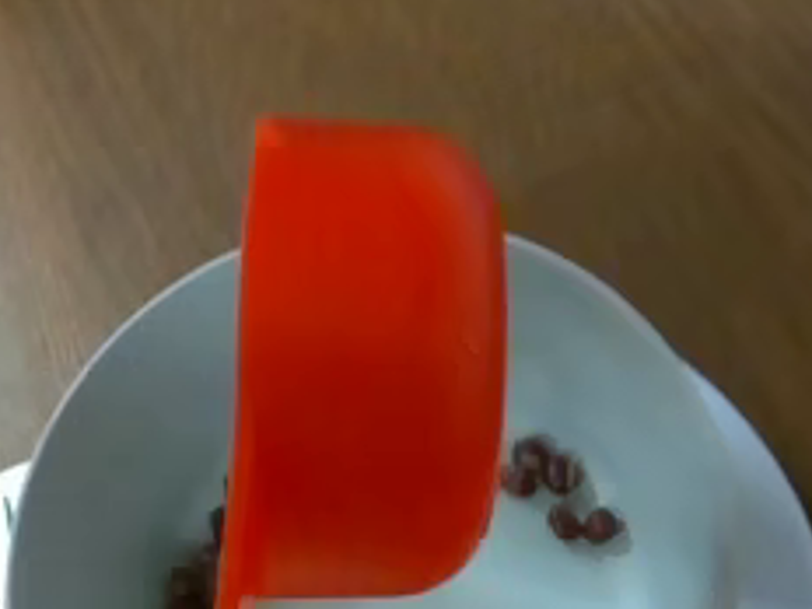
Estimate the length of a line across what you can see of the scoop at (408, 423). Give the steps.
True size ≈ 2.5 cm
Edges: (237, 411), (502, 431)
Size in the image = √((502 − 237)² + (431 − 411)²) = 266 px
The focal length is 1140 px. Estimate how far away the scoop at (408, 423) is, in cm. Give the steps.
Depth = focal length × true size / size in the image = 1140 × 2.5 / 266 = 10.7 cm
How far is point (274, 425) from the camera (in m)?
0.103
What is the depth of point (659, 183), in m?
0.300
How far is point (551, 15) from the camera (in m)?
0.340
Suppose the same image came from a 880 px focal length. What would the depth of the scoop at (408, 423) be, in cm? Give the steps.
Depth = focal length × true size / size in the image = 880 × 2.5 / 266 = 8.3 cm
